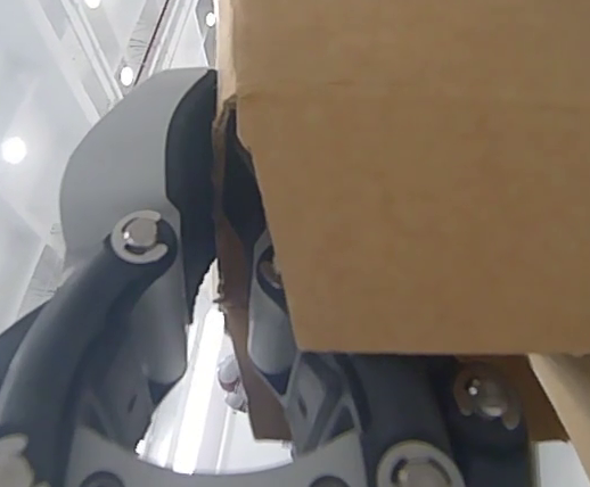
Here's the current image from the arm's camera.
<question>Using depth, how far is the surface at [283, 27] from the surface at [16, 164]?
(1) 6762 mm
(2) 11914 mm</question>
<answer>(1) 6762 mm</answer>
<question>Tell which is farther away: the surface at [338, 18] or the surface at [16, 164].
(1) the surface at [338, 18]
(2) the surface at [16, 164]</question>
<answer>(2) the surface at [16, 164]</answer>
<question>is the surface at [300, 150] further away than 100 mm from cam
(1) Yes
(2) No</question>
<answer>(2) No</answer>
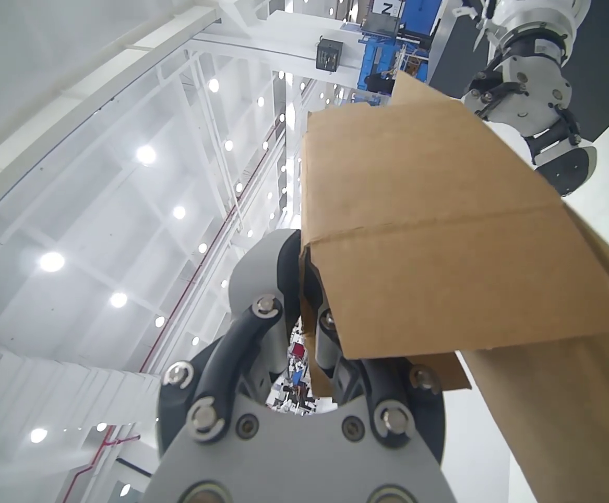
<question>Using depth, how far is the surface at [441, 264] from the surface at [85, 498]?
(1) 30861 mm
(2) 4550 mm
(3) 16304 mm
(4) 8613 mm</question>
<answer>(4) 8613 mm</answer>
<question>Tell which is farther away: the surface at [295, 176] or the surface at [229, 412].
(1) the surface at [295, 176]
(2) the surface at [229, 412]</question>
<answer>(1) the surface at [295, 176]</answer>
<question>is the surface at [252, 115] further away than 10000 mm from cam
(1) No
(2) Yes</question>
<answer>(1) No</answer>
